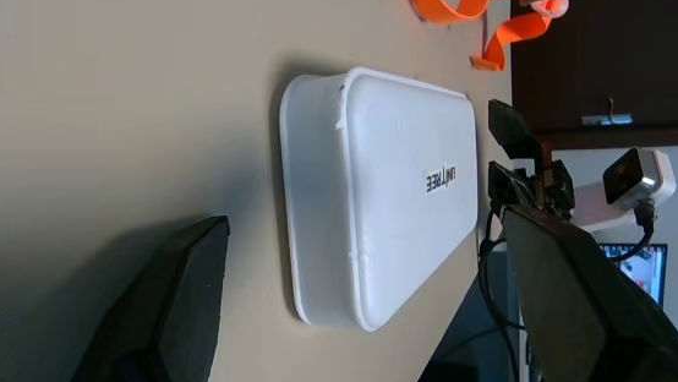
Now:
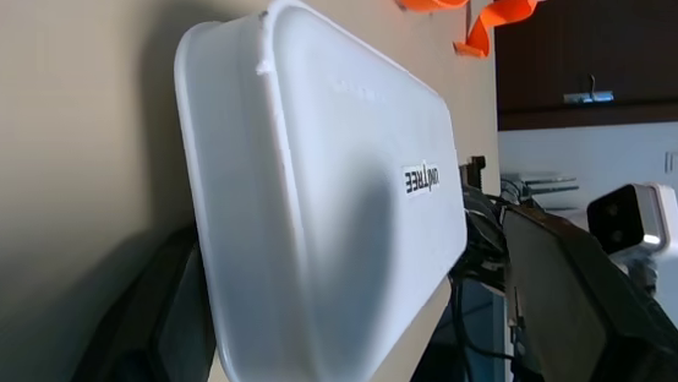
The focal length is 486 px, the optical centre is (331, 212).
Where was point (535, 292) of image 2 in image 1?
on the gripper
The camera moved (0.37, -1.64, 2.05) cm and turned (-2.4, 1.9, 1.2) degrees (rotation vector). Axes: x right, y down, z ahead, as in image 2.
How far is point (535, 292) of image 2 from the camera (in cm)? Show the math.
Match in image 1: it moves with the camera, so can't triangulate
Depth: about 10.5 cm
